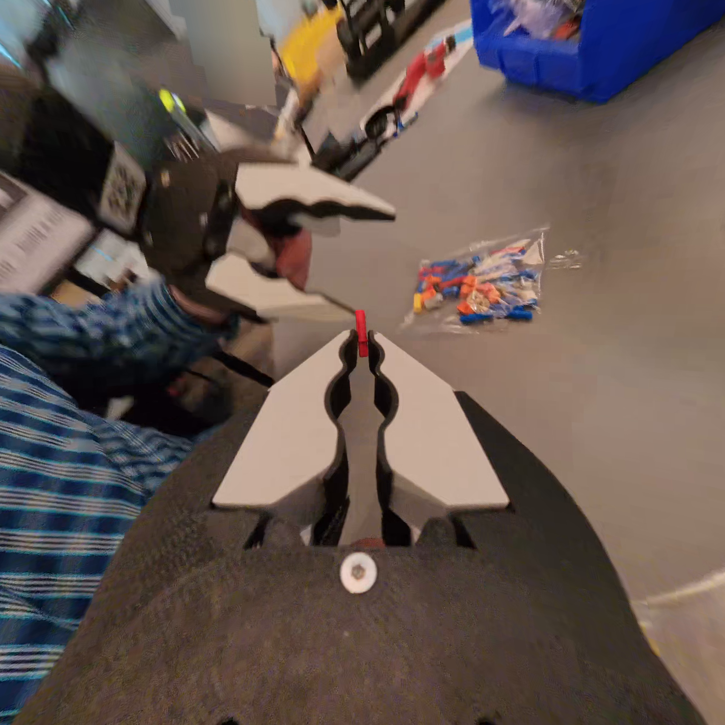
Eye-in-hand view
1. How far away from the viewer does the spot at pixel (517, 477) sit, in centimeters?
6.9 cm
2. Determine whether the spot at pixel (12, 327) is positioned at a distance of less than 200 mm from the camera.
No
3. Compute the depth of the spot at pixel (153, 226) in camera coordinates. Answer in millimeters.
197 mm
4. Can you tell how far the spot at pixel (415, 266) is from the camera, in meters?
0.311 m
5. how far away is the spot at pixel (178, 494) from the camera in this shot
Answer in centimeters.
6.5 cm
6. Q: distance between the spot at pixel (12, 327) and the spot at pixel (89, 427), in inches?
6.1 in
